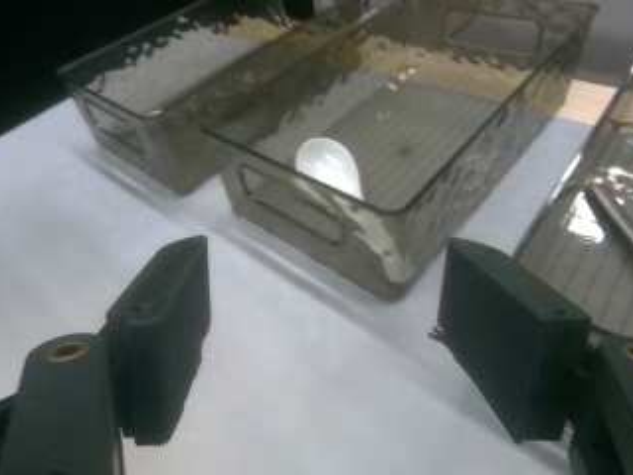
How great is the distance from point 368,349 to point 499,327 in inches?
6.68

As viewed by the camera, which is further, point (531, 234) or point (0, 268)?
point (0, 268)

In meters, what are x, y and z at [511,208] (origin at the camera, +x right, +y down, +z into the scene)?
(0.131, -0.019, 0.300)

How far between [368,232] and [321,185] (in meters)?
0.03

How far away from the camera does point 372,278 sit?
249mm

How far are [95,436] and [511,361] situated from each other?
0.210ft

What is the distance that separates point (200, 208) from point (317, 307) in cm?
13.6

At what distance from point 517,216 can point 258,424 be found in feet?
0.69

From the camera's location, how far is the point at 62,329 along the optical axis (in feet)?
0.90

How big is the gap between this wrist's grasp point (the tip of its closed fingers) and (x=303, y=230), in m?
0.16

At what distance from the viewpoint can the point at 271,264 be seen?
0.29 m

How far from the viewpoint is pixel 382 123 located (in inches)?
14.99

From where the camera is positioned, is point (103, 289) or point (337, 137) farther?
point (337, 137)

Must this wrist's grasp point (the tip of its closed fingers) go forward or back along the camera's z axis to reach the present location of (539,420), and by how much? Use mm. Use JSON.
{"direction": "back", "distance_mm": 41}

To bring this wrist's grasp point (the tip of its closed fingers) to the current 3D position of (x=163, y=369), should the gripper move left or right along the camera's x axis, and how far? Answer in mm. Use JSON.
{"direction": "left", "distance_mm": 24}

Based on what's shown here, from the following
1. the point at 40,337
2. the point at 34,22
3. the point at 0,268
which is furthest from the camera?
the point at 34,22

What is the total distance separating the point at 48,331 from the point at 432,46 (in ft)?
1.32

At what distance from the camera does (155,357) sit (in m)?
0.06

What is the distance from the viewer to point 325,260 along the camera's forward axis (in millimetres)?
277

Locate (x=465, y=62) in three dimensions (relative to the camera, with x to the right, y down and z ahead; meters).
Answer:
(0.136, -0.161, 0.404)

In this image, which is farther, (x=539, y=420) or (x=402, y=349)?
(x=402, y=349)

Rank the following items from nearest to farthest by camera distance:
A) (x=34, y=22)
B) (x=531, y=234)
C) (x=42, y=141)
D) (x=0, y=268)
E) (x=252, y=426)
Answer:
(x=531, y=234) < (x=252, y=426) < (x=0, y=268) < (x=42, y=141) < (x=34, y=22)

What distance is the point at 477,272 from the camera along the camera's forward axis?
85 millimetres

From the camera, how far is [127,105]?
431mm

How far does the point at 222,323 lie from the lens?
263 millimetres

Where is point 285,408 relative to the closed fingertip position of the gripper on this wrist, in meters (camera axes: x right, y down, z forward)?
(-0.017, 0.083, 0.112)

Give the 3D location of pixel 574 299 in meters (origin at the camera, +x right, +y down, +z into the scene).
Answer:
(0.143, 0.035, 0.248)
